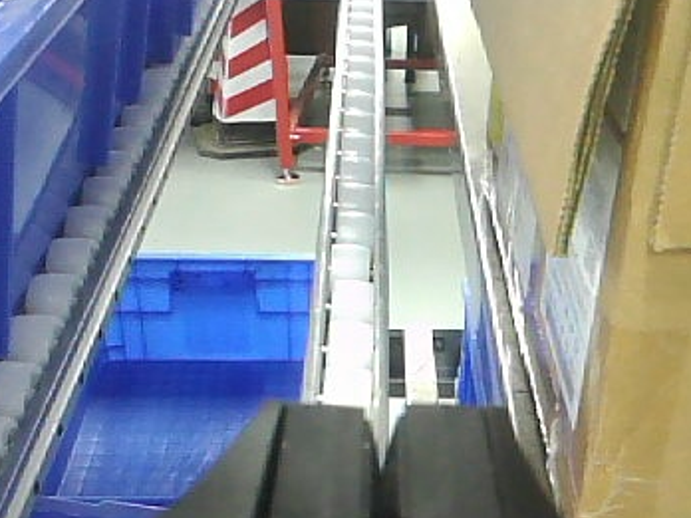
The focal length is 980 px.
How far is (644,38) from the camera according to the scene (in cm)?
25.3

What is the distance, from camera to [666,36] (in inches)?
9.56

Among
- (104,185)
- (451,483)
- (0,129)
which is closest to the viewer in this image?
(451,483)

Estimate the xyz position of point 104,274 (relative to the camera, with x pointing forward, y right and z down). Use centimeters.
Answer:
(54.0, -13.2, 0.8)

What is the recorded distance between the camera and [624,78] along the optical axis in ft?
0.89

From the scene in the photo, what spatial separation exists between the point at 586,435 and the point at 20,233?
259 mm

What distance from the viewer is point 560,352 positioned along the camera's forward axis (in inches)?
13.84

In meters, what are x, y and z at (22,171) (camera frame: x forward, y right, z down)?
(0.412, -0.134, -0.037)

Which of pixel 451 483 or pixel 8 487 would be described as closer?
pixel 451 483

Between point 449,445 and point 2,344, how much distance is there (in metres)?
0.37

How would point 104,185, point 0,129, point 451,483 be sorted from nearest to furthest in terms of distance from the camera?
point 451,483 < point 0,129 < point 104,185

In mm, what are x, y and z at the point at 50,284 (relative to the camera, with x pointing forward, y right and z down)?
(496, -148, 13)

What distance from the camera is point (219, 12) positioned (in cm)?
84.4

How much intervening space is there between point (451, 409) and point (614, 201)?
0.596 feet

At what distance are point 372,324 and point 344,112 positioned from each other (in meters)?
0.27

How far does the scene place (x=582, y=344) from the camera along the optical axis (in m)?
0.32

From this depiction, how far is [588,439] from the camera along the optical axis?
310 millimetres

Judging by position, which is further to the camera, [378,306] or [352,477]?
[378,306]

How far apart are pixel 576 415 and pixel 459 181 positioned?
0.33 metres

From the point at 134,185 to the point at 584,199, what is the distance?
1.173 feet

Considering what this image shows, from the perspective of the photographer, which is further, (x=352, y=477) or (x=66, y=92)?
(x=66, y=92)

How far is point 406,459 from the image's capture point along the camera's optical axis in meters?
0.10

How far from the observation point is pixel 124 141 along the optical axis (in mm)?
620
